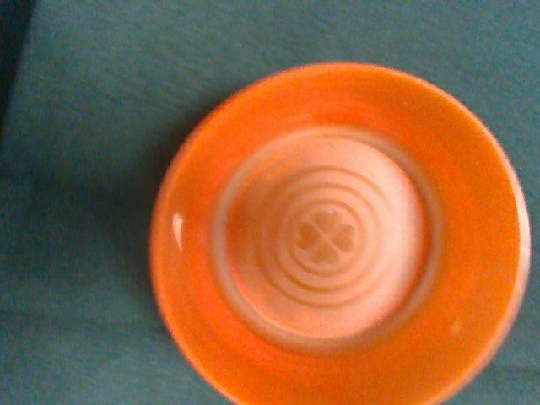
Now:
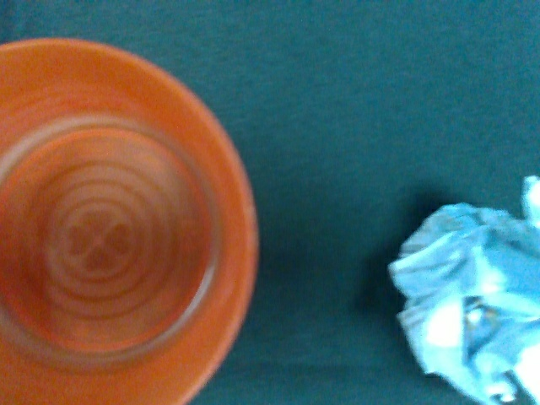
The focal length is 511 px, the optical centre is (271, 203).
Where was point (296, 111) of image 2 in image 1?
[516, 134]
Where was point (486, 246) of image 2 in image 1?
out of view
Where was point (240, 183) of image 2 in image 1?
[517, 202]
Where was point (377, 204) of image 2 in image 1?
out of view
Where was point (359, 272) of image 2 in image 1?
out of view
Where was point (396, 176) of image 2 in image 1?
out of view
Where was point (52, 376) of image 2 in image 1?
[285, 357]
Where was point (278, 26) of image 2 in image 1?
[505, 54]
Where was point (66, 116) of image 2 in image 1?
[312, 124]
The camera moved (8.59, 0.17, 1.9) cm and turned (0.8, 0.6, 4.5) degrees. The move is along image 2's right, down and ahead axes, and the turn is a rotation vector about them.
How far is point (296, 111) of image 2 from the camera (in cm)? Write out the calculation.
In image 1: (516, 134)
Lens distortion: small
Without the rotation = (516, 134) rotated by (-0.8, -0.6, -4.5) degrees = (503, 123)
Shift in x = 503 - 296 = 207 px
Pixels from centre = 503 - 271 = 232 px
Depth = (focal length * move right - pixels from centre * move ahead) / shift = (511 * 8.59 - 232 * 1.9) / 207 = (4389.49 - 440.8) / 207 = 3948.69 / 207 = 19.1 cm
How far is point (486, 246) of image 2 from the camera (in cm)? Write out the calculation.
In image 1: out of view, so can't triangulate
Estimated depth ≈ 16.0 cm
